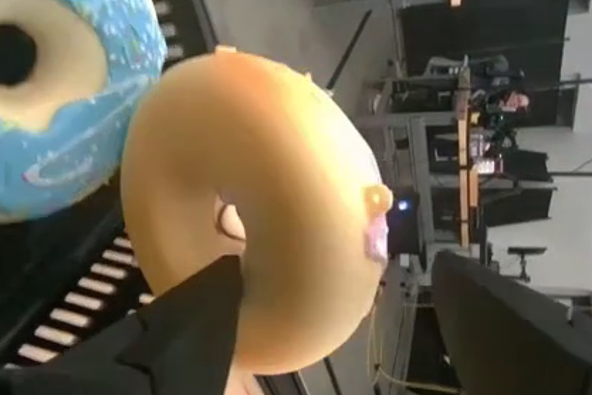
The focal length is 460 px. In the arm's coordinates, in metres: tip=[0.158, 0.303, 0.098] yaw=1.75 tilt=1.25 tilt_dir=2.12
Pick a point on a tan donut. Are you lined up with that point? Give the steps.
Tan donut: pixel (256, 210)
Where the gripper would land if lowered vertically: (25, 255)
Error right in the image ≈ -0.015 m (measured parallel to the ground, though from here the point appears right of the landing spot)
Error up in the image ≈ 0.016 m
Image right, in the arm's axes = (cos(yaw), sin(yaw)) = (cos(1.75), sin(1.75)) = (-0.178, 0.984)
Image up, in the arm's axes = (-sin(yaw), cos(yaw)) = (-0.984, -0.178)
Move = error right × image right + error up × image up = -0.015 × (-0.178, 0.984) + 0.016 × (-0.984, -0.178) = (-0.013, -0.018) m
New position = tip + move = (0.158, 0.303) + (-0.013, -0.018) = (0.145, 0.285) m
Distance to move = √((-0.013)² + (-0.018)²) = 0.022 m
Lined up (within 0.02 m)? 0.022 ≥ 0.02, so no
